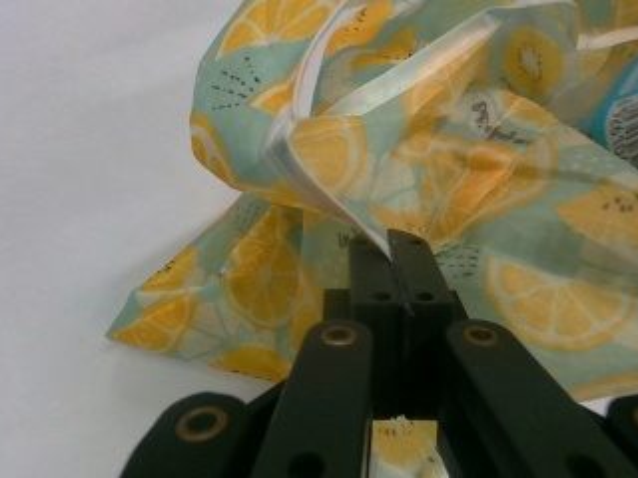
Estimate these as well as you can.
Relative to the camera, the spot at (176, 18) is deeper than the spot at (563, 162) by 15 cm.
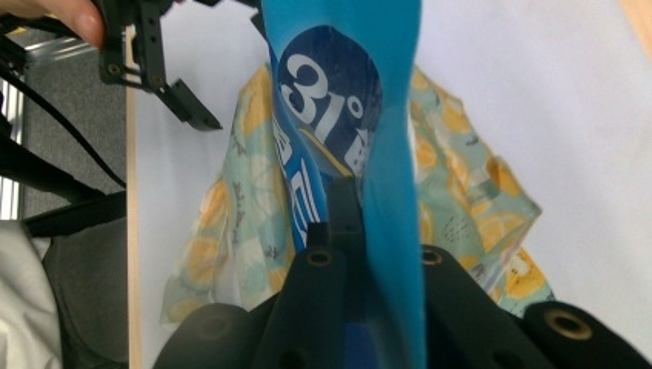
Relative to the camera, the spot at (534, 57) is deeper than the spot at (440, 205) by 12 cm.
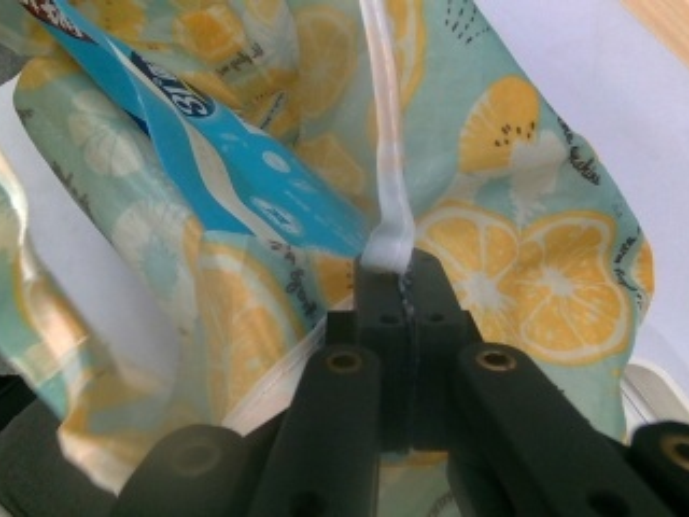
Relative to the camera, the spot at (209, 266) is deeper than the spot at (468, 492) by 4 cm.
